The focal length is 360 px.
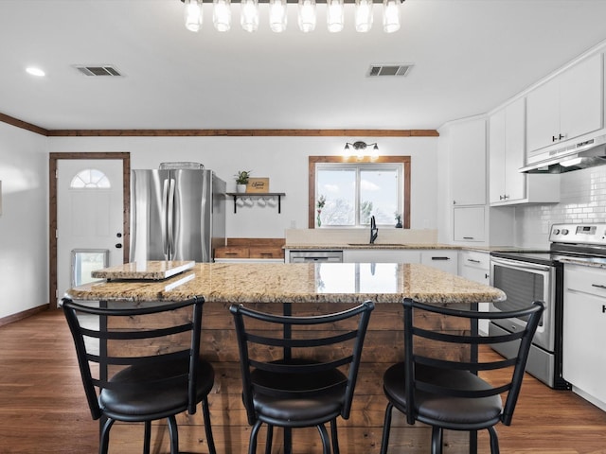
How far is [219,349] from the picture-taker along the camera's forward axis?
1.66 m

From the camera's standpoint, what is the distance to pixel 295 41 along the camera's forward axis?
2535 mm

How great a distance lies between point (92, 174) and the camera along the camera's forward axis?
4938 millimetres

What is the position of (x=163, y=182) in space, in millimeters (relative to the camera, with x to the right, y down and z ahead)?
(-1591, -512, 4117)

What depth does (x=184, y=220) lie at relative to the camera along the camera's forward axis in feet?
13.5

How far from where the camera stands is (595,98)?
2.62m

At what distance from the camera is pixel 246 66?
294cm

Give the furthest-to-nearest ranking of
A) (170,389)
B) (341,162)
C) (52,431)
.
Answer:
(341,162) → (52,431) → (170,389)

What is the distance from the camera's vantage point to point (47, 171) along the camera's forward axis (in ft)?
16.1

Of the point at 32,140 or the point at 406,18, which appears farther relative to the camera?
the point at 32,140

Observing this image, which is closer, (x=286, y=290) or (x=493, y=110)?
(x=286, y=290)

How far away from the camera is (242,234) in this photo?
194 inches

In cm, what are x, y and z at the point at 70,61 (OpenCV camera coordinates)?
(-185, -132, 288)

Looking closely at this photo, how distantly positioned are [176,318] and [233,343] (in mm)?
282

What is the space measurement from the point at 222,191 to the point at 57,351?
7.87 feet

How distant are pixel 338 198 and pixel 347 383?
391cm

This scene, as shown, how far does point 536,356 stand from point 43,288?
18.4 feet

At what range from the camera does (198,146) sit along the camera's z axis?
490 centimetres

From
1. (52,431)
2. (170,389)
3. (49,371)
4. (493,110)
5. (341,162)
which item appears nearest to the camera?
(170,389)

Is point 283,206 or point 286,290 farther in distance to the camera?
point 283,206

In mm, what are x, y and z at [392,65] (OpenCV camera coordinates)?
(723, -1305, 2922)

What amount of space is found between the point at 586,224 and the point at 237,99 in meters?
3.30

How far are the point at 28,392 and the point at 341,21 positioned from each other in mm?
3121
